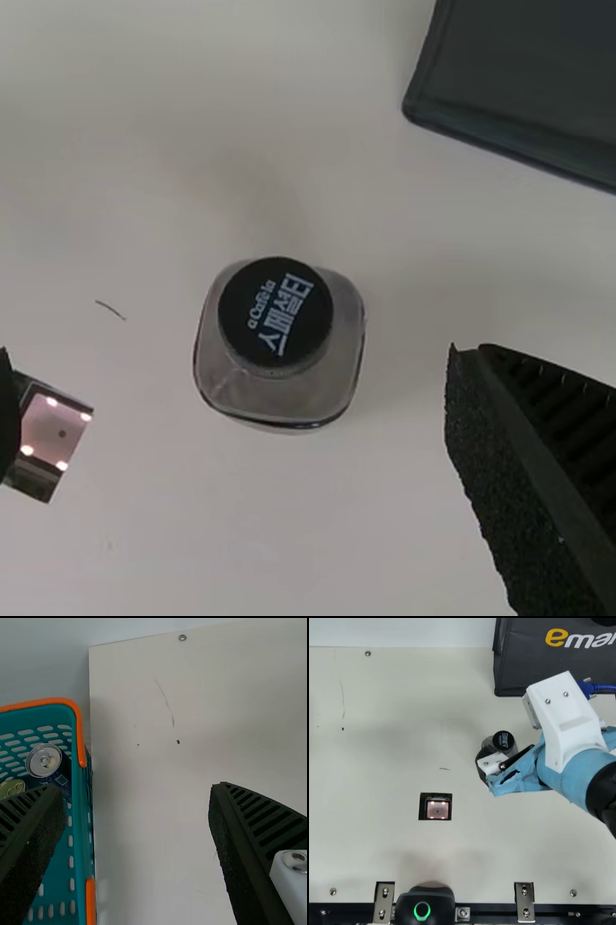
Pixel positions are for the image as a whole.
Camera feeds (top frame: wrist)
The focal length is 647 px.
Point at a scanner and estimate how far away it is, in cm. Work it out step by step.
Position in the image: (51, 431)
Edge pixels: (10, 485), (56, 391)
Size in pixels = √((56 - 10)² + (485 - 391)²) = 105 px
Actual size ≈ 5.9 cm
Distance = focal length × actual size / size in pixels = 647 × 5.9 / 105 = 36.4 cm
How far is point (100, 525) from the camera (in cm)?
35.7
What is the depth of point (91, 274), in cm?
39.0
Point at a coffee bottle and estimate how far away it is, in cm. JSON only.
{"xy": [281, 345], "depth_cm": 21.1}
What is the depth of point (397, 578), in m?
0.34
